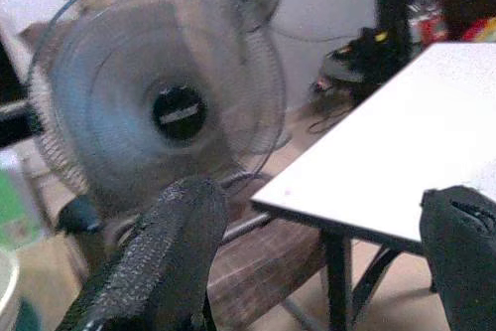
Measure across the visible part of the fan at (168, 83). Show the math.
Physical size: about 40.5 cm
Edges: (32, 111), (279, 62)
Size in the image = sqrt((279 - 32)^2 + (111 - 62)^2) = 252 px
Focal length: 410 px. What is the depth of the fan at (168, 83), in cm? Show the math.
Distance = focal length * physical size / size in the image = 410 * 40.5 / 252 = 65.9 cm
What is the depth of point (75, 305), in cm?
6.0
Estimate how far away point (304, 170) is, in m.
0.459
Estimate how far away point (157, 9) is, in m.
0.640
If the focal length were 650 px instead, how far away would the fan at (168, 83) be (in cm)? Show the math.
Distance = focal length * physical size / size in the image = 650 * 40.5 / 252 = 104.5 cm
